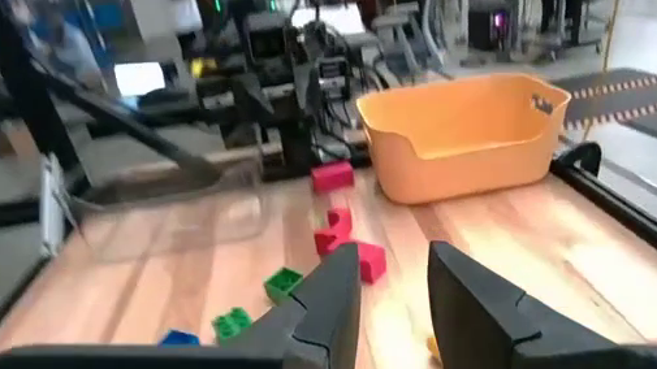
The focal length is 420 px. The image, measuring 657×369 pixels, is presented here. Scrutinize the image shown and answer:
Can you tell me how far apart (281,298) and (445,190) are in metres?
0.27

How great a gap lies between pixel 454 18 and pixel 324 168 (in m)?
4.95

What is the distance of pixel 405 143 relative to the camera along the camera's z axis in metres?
0.52

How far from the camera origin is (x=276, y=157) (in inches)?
29.13

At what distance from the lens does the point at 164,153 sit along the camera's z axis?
26.47 inches

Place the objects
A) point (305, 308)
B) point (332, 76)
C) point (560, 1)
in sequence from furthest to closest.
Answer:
point (560, 1) → point (332, 76) → point (305, 308)

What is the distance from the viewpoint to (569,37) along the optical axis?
4516mm

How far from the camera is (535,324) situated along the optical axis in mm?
62

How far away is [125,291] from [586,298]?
0.50 metres

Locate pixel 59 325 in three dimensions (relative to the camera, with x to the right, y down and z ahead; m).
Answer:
(-0.294, 0.154, 0.471)

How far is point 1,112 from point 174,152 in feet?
1.26

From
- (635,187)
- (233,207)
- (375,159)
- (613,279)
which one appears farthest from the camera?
(635,187)

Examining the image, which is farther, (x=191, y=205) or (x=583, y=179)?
(x=191, y=205)

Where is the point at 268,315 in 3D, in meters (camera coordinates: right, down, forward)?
(-0.010, 0.021, 0.069)

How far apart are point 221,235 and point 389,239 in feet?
0.76

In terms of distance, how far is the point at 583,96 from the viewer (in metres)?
3.40

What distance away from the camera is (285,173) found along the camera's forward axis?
0.71 meters

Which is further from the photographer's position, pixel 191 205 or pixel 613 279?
pixel 191 205

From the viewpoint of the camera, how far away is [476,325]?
0.07 metres

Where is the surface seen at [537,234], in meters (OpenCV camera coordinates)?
(0.249, 0.060, 0.487)

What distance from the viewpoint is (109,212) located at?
703 millimetres

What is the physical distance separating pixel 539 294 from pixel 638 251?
0.14 metres

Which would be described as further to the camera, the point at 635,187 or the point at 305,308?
the point at 635,187
